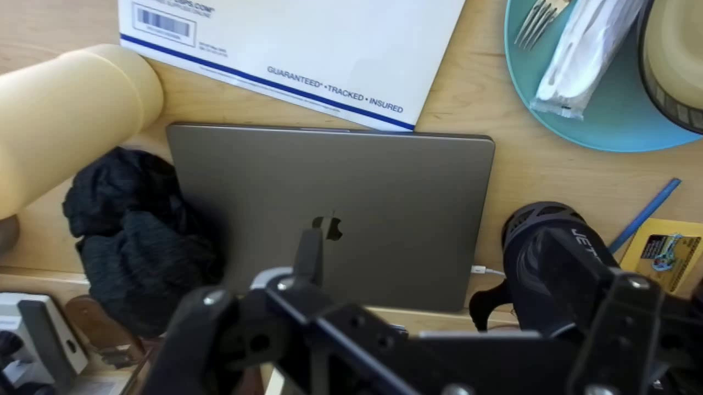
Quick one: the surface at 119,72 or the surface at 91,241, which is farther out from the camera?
I think the surface at 91,241.
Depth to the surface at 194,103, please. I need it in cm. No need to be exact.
That's 43cm.
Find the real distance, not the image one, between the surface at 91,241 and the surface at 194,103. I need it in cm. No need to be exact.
Around 18cm.
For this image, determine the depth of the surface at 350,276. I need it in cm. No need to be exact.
It's about 53cm away.
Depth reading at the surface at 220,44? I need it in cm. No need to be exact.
Depth: 39cm.
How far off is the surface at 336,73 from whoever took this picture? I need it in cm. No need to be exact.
Around 40cm.
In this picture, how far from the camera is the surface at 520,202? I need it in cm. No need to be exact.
About 45cm.
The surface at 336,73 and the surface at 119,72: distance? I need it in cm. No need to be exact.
Looks like 20cm.
